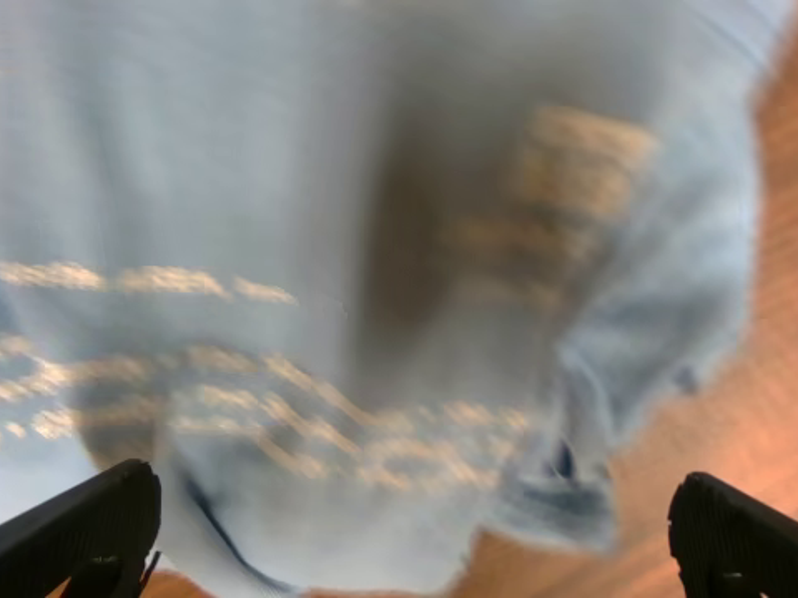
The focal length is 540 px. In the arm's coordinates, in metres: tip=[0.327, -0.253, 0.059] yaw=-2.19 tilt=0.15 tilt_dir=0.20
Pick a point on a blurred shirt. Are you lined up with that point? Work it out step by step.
Blurred shirt: at (301, 283)
Where the gripper would land: (439, 346)
Error right in the image ≈ -0.039 m
Error up in the image ≈ 0.018 m
Image right, in the arm's axes = (cos(yaw), sin(yaw)) = (cos(-2.19), sin(-2.19)) = (-0.580, -0.814)
Image up, in the arm's axes = (-sin(yaw), cos(yaw)) = (0.814, -0.580)
Move = error right * image right + error up * image up = -0.039 * (-0.580, -0.814) + 0.018 * (0.814, -0.580) = (0.037, 0.021) m
Goal = tip + move = (0.327, -0.253) + (0.037, 0.021) = (0.364, -0.232) m
Length of the move = sqrt(0.037^2 + 0.021^2) = 0.043 m
Lined up (within 0.02 m)? 0.043 >= 0.02, so no
